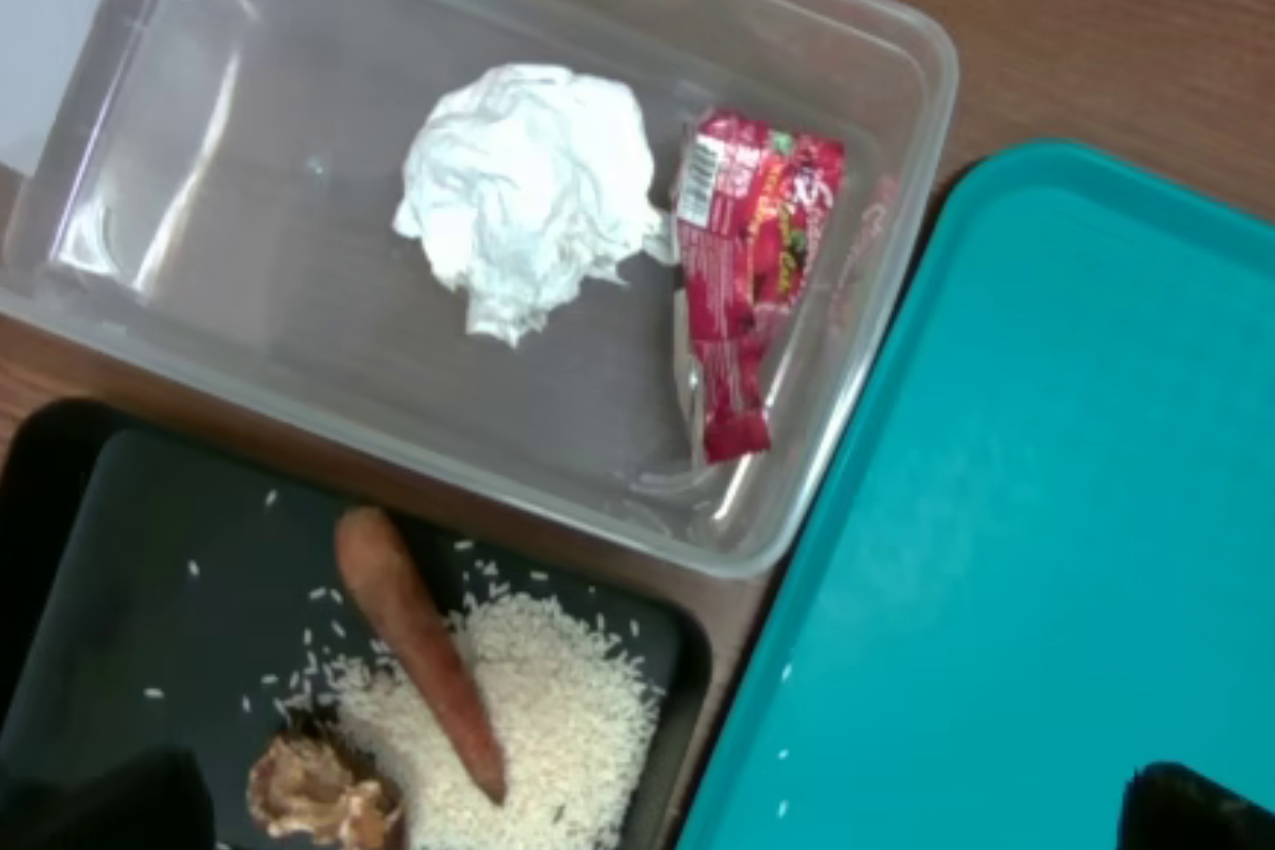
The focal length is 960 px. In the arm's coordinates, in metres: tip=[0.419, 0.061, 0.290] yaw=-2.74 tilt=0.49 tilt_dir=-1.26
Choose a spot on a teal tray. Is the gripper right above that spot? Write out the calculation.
Teal tray: at (1203, 534)
Going straight down, the gripper lands at: (632, 567)
Error right in the picture ≈ 0.239 m
Error up in the picture ≈ 0.015 m
Picture right, in the arm's axes = (cos(yaw), sin(yaw)) = (cos(-2.74), sin(-2.74)) = (-0.920, -0.391)
Picture up, in the arm's axes = (-sin(yaw), cos(yaw)) = (0.391, -0.920)
Move = error right × picture right + error up × picture up = 0.239 × (-0.920, -0.391) + 0.015 × (0.391, -0.920) = (-0.214, -0.107) m
Goal = tip + move = (0.419, 0.061) + (-0.214, -0.107) = (0.205, -0.046) m
Length of the move = √((-0.214)² + (-0.107)²) = 0.239 m
Lined up (within 0.02 m)? 0.239 ≥ 0.02, so no
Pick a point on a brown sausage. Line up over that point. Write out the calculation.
Brown sausage: at (382, 578)
Going straight down, the gripper lands at: (632, 567)
Error right in the picture ≈ -0.094 m
Error up in the picture ≈ -0.002 m
Picture right, in the arm's axes = (cos(yaw), sin(yaw)) = (cos(-2.74), sin(-2.74)) = (-0.920, -0.391)
Picture up, in the arm's axes = (-sin(yaw), cos(yaw)) = (0.391, -0.920)
Move = error right × picture right + error up × picture up = -0.094 × (-0.920, -0.391) + (-0.002) × (0.391, -0.920) = (0.086, 0.039) m
Goal = tip + move = (0.419, 0.061) + (0.086, 0.039) = (0.505, 0.100) m
Length of the move = √(0.086² + 0.039²) = 0.094 m
Lined up to begin with (within 0.02 m)? 0.094 ≥ 0.02, so no
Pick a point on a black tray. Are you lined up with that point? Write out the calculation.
Black tray: at (89, 622)
Going straight down, the gripper lands at: (632, 567)
Error right in the picture ≈ -0.219 m
Error up in the picture ≈ -0.023 m
Picture right, in the arm's axes = (cos(yaw), sin(yaw)) = (cos(-2.74), sin(-2.74)) = (-0.920, -0.391)
Picture up, in the arm's axes = (-sin(yaw), cos(yaw)) = (0.391, -0.920)
Move = error right × picture right + error up × picture up = -0.219 × (-0.920, -0.391) + (-0.023) × (0.391, -0.920) = (0.192, 0.107) m
Goal = tip + move = (0.419, 0.061) + (0.192, 0.107) = (0.611, 0.168) m
Length of the move = √(0.192² + 0.107²) = 0.220 m
Lined up (within 0.02 m)? 0.220 ≥ 0.02, so no
